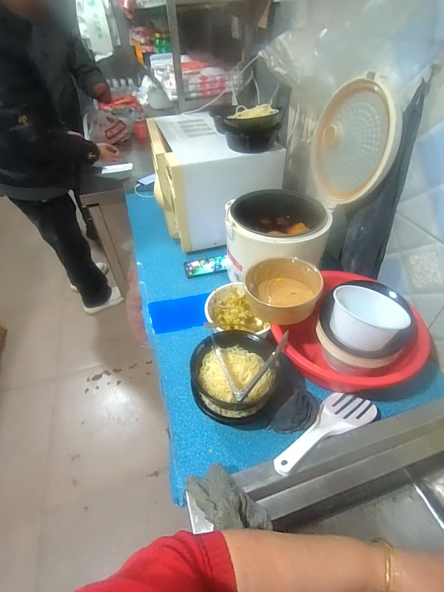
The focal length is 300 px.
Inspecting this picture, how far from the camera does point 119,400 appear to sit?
4.712 feet

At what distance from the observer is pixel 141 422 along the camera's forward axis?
52.78 inches

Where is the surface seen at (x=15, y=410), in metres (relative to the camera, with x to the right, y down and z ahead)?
(-0.996, 0.551, 1.440)

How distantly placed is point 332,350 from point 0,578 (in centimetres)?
133.6

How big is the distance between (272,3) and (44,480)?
1902mm

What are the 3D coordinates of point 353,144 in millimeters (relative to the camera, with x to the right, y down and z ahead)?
(305, -350, 692)

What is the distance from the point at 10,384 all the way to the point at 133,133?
63.55 inches

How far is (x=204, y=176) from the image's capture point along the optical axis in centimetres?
84.8

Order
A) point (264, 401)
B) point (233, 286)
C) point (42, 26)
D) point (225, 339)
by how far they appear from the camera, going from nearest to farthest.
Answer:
1. point (264, 401)
2. point (225, 339)
3. point (233, 286)
4. point (42, 26)

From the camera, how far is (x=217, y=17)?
4.935ft

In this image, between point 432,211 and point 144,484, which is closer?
point 432,211

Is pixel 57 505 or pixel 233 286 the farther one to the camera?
pixel 57 505

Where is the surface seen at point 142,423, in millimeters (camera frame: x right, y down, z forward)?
(-355, 569, 1334)

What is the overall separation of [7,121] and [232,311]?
1.03 meters

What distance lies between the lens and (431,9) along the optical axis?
20.19 inches

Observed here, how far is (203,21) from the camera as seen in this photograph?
155.4cm

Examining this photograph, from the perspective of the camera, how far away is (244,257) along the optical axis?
738mm

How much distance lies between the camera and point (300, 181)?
3.623 ft

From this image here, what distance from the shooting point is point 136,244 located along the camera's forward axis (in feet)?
3.48

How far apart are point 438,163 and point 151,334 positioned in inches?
28.17

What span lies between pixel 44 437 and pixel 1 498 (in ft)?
0.79

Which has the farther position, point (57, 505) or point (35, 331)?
point (35, 331)

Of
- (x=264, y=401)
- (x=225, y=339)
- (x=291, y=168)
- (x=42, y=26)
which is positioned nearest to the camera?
(x=264, y=401)
